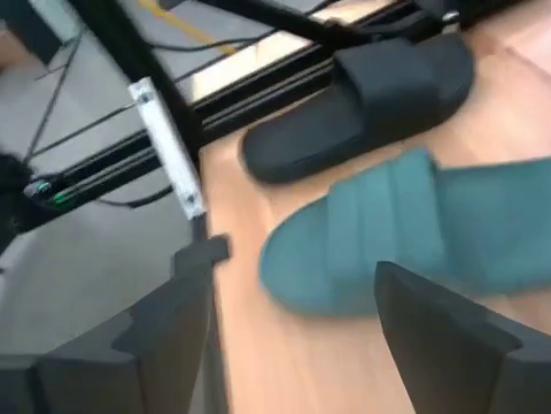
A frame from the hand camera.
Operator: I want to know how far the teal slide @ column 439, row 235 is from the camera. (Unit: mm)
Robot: Roughly 214mm
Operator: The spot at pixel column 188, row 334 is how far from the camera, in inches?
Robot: Roughly 3.1in
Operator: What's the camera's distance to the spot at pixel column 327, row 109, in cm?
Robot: Roughly 36.6cm
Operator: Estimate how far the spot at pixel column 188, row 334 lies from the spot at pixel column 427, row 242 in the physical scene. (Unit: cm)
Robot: Roughly 17.3cm
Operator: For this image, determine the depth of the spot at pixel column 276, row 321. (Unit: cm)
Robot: Roughly 28.7cm
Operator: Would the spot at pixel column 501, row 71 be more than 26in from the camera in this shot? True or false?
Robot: False
